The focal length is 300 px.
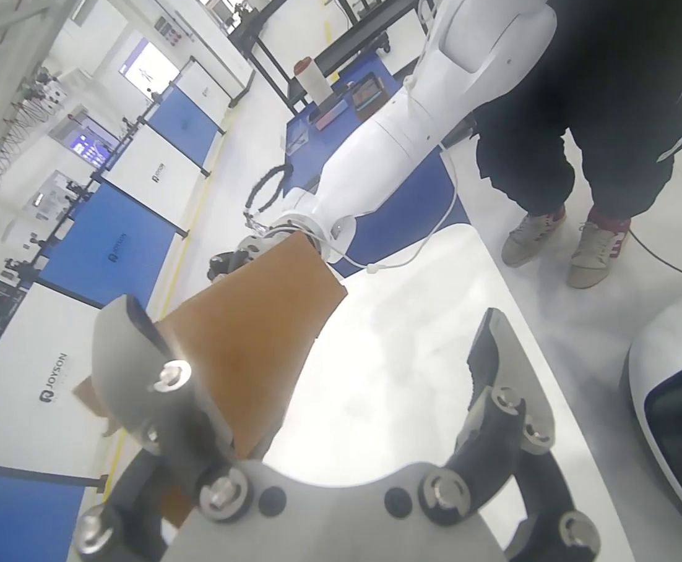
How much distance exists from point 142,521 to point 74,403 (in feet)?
10.800

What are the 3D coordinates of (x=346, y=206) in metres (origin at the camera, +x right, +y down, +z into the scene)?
(0.007, -0.092, 0.373)

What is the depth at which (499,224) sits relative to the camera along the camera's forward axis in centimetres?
134.9

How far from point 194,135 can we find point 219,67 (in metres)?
1.905

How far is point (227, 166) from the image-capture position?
174.08 inches

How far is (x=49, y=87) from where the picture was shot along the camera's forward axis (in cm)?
461.3

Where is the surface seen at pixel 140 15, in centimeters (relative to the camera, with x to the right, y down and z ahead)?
(-329.6, -437.9, 463.3)

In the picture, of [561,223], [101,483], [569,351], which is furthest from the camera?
[101,483]

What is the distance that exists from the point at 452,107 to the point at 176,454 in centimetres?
40.4

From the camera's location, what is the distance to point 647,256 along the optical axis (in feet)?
3.106

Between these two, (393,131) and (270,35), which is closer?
(393,131)

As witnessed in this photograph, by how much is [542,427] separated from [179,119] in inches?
229.11

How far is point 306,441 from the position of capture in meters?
0.576

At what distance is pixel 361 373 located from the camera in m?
0.587

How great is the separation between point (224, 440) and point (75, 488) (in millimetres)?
3277

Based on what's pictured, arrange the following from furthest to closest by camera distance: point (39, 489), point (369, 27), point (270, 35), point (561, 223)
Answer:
point (270, 35)
point (39, 489)
point (369, 27)
point (561, 223)

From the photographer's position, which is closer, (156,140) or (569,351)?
(569,351)

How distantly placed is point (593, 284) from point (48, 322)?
144.43 inches

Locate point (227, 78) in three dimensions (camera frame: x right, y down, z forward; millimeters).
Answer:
(-2212, -3939, 5776)

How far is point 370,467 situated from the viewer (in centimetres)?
48.0

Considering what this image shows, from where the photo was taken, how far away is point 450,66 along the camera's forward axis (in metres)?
0.326

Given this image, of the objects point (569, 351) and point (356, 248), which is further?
point (569, 351)

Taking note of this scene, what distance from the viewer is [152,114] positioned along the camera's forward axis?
166.34 inches
